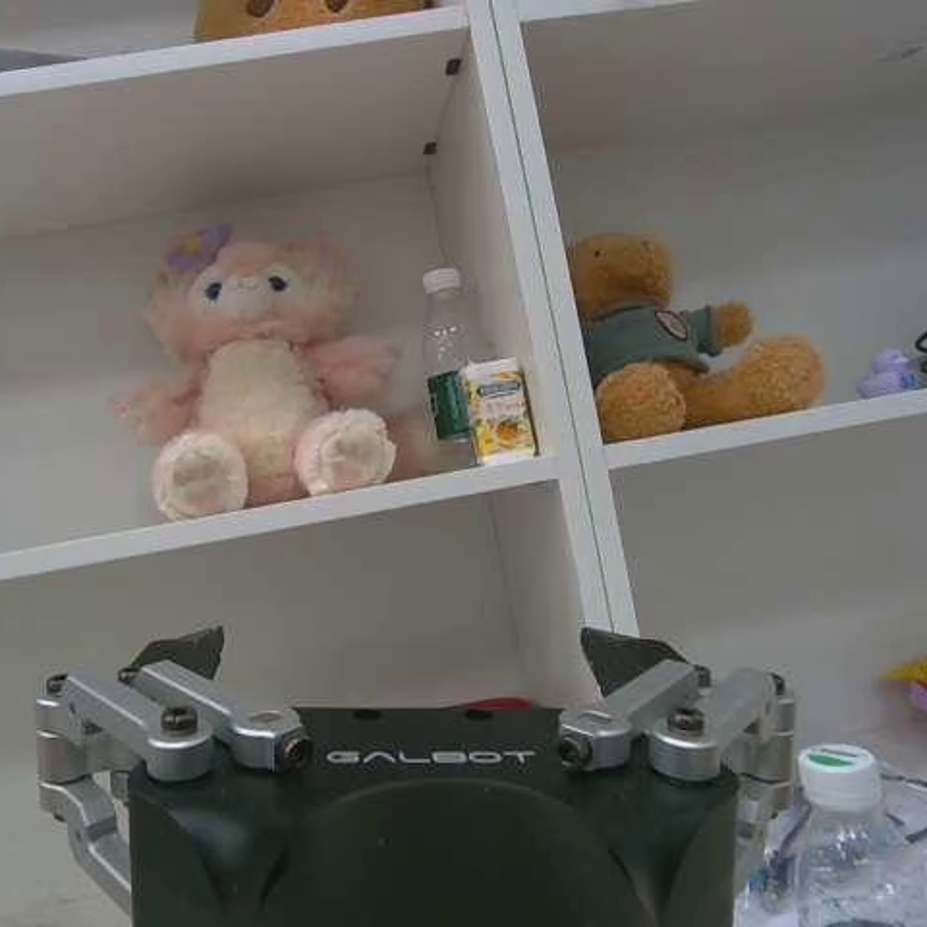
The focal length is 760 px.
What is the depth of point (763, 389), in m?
0.61
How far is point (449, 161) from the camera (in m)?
0.70
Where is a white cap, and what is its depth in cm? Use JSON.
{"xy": [842, 781], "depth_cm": 34.5}
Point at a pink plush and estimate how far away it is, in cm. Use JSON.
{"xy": [263, 420], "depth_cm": 62.9}
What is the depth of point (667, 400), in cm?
57.1
